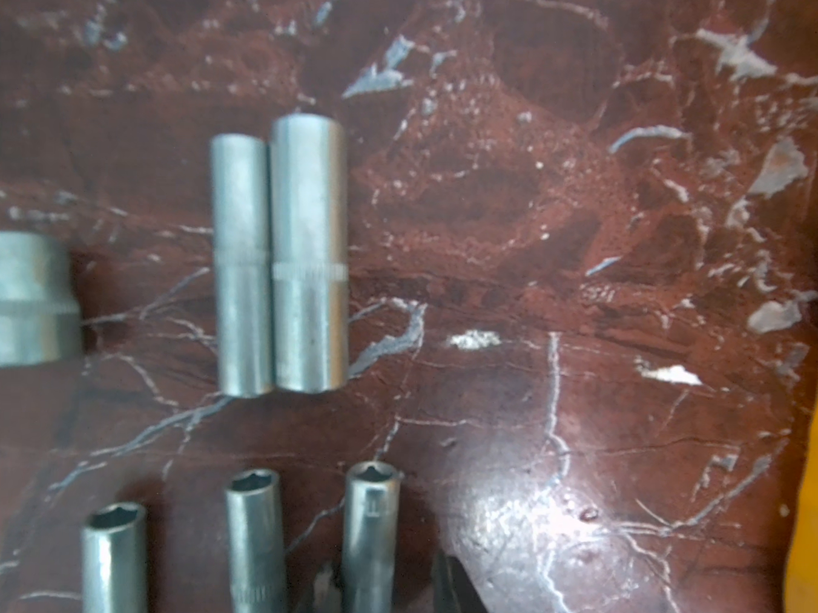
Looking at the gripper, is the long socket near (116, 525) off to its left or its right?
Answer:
left
